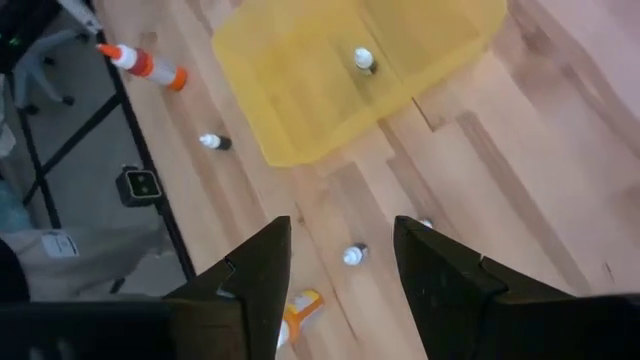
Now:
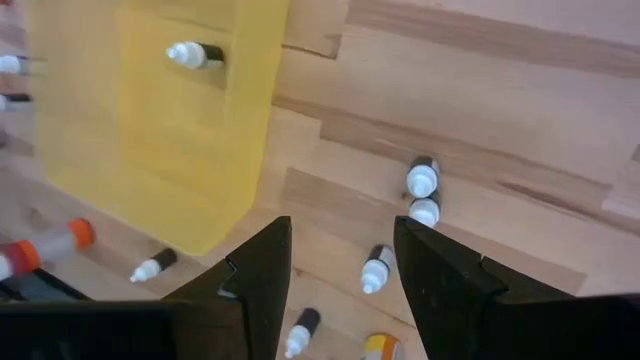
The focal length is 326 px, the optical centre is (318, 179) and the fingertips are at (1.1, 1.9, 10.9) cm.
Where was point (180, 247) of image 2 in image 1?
[264, 151]
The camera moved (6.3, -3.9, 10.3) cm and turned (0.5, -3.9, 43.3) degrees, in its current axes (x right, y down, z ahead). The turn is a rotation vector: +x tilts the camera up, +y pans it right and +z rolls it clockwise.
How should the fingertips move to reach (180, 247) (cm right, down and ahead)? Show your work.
Same point in image 1: (264, 151)
Lens distortion: small
With the camera's turn undone = (264, 151) rotated by (-0.5, 3.9, -43.3) degrees = (281, 190)
Shift in x = 281 − 180 = 101 px
Pixels from centre = 281 − 318 = -37 px
Depth = (focal length × move right − pixels from centre × move ahead) / shift = (326 × 6.3 − (-37) × 10.3) / 101 = (2053.8 − (-381.1)) / 101 = 2434.9 / 101 = 24.1 cm
Right of the camera = (x − centre x) × depth / focal length = (180 − 318) × 24.1 / 326 = -10.2 cm
Down from the camera = (y − centre y) × depth / focal length = (247 − 179) × 24.1 / 326 = 5.0 cm
From the fingertips = (right, down, depth) − fingertips = (-10.2, 5.0, 24.1) − (1.1, 1.9, 10.9) = (-11.3, 3.1, 13.2) cm
Is that point where the fingertips would close? no
